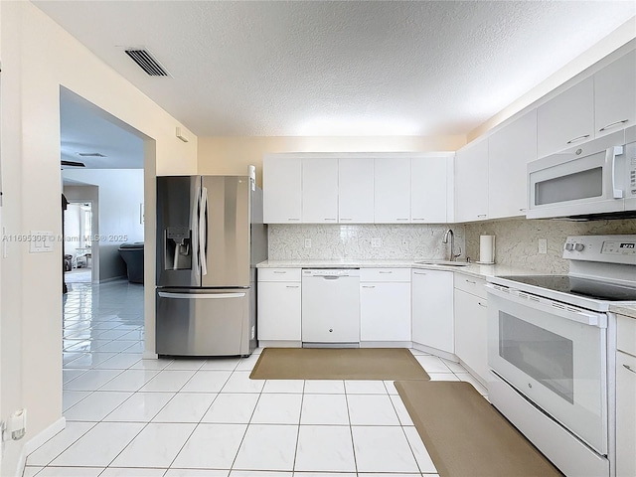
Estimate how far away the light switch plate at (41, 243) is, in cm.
182.3
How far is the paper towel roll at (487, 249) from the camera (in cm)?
334.9
